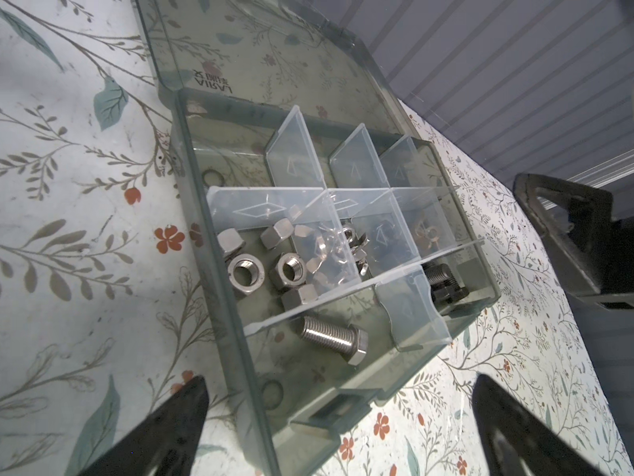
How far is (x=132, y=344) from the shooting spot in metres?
0.14

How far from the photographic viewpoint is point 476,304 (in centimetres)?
26.8

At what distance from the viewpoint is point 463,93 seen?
0.47 metres

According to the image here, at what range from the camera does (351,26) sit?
1.296ft

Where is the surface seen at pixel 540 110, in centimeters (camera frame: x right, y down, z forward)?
(44.1, -23.6, 48.9)

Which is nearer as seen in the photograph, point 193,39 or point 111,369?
point 111,369

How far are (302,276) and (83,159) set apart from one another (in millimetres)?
142

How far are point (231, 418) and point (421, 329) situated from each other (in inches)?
5.79

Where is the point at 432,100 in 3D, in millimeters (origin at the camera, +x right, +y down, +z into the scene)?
(219, -243, 486)

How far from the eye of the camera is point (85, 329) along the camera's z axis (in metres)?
0.14

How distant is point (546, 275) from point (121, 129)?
2.486 ft

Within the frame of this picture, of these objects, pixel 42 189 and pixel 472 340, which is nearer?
pixel 42 189

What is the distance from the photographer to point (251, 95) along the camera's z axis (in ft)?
0.82

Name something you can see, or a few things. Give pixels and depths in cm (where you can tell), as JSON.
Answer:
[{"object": "silver bolt", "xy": [336, 336], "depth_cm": 18.6}, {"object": "thin dividers", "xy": [370, 284]}]

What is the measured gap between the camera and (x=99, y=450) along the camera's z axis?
12.4cm

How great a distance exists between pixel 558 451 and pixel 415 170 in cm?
25.2

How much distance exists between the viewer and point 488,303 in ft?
0.88

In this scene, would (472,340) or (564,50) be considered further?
(564,50)
